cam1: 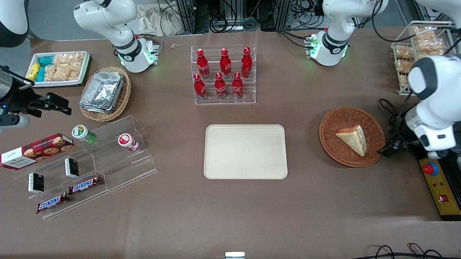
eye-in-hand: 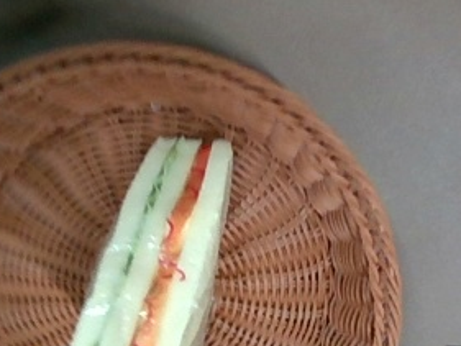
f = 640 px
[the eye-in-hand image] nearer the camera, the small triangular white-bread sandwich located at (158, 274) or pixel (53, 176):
The small triangular white-bread sandwich located at (158, 274).
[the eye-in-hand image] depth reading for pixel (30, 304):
419 mm.
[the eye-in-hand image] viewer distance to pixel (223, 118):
381 mm.
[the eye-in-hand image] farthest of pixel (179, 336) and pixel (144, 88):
Pixel (144, 88).
